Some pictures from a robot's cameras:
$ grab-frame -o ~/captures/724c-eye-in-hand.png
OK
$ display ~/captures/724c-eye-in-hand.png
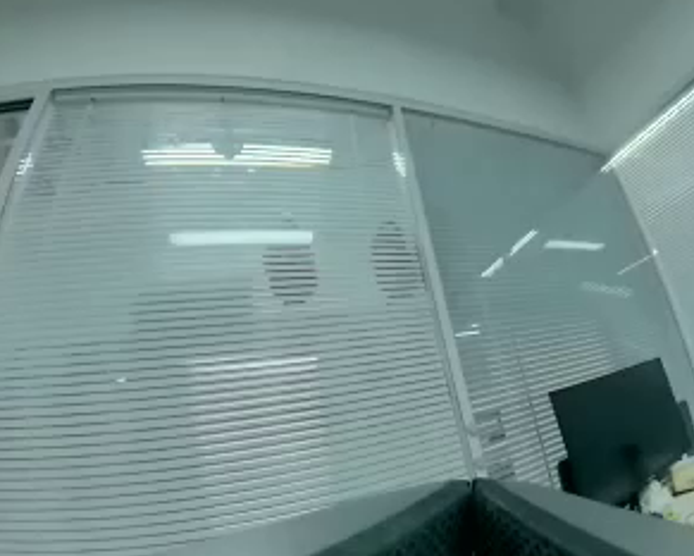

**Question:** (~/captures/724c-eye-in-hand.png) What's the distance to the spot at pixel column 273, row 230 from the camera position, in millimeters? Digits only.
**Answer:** 1161

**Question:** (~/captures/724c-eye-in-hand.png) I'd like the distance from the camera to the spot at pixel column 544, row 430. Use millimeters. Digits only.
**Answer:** 945

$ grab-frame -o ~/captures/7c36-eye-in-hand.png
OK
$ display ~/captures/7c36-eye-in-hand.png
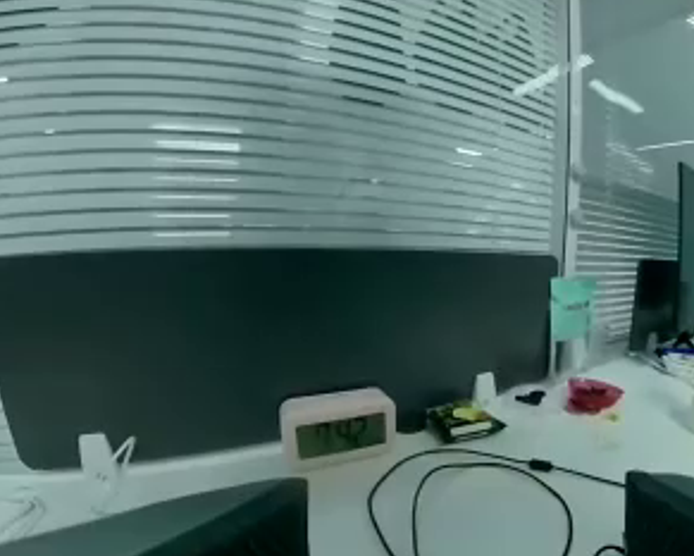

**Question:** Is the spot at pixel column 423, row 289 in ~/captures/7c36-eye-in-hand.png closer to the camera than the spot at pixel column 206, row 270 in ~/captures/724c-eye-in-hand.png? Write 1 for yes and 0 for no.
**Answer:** 1

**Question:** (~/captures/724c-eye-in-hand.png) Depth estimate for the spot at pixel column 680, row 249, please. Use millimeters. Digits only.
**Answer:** 1292

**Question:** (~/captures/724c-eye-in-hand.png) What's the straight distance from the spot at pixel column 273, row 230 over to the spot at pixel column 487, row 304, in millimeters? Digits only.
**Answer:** 732

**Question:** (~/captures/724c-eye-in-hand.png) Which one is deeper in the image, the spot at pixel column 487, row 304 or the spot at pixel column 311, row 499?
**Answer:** spot at pixel column 487, row 304

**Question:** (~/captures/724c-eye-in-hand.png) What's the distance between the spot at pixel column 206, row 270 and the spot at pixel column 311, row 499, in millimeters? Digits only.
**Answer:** 667

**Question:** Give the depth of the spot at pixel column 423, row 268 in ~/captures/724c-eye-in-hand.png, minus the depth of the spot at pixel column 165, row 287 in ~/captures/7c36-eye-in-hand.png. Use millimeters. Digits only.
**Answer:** 772

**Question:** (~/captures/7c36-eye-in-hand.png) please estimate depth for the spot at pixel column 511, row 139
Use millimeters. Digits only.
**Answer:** 590

